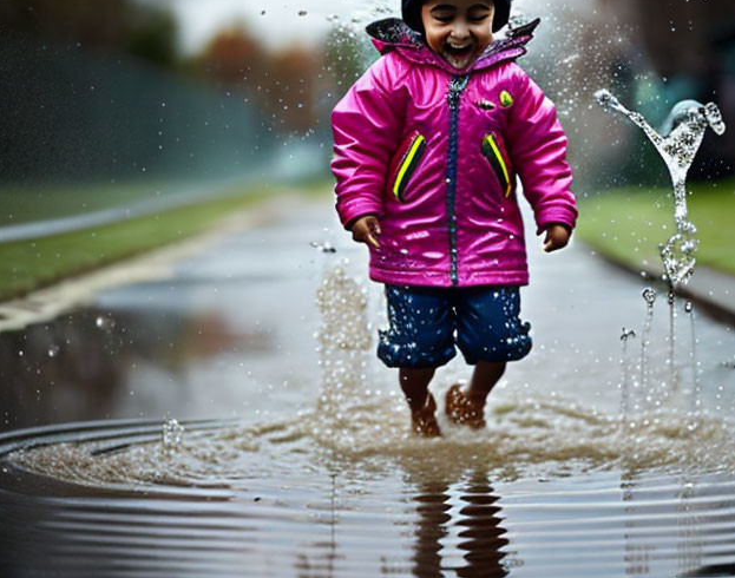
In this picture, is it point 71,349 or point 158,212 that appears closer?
point 71,349

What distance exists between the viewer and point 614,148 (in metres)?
9.47

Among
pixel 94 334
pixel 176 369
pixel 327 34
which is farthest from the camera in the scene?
pixel 94 334

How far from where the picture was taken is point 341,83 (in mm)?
7456

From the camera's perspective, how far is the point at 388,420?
7.00m

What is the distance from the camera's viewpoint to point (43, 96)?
23.6 metres

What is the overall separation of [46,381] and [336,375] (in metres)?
1.39

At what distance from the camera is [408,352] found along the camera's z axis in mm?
5972

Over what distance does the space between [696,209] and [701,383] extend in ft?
59.6

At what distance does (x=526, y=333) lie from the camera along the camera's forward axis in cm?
607

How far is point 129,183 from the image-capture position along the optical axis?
37240 millimetres

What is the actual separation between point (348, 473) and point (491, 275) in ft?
2.70

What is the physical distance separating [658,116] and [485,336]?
3273 mm

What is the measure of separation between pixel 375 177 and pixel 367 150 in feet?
0.31

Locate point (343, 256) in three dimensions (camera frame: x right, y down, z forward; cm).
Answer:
(-11, -15, 813)

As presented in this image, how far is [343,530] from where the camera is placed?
15.7 ft

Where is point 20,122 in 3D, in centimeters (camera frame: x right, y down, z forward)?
(-382, -184, 1937)

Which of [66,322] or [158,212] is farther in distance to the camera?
[158,212]

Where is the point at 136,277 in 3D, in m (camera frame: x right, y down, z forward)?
(-1.99, -0.10, 15.10)

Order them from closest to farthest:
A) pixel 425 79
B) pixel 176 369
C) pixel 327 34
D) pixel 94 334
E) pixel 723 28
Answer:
1. pixel 425 79
2. pixel 327 34
3. pixel 176 369
4. pixel 94 334
5. pixel 723 28

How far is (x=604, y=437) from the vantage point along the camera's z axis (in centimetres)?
651

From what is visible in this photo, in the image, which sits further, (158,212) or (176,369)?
(158,212)

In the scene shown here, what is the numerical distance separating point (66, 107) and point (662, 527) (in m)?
23.1
